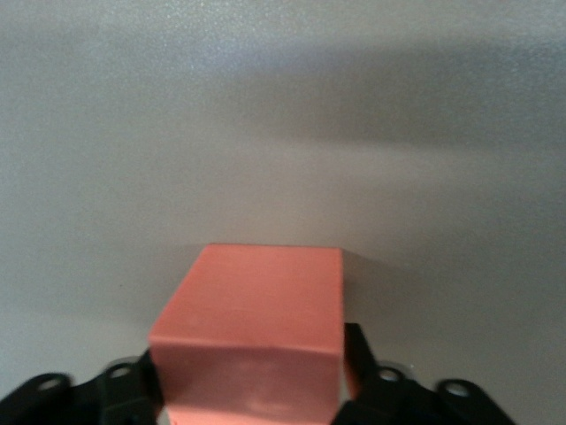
how should the end effector move to reach the orange block at (x=246, y=336), relative to itself
Tell me briefly.
0.002 m left, 0.030 m up and 0.056 m back in the hand's frame.
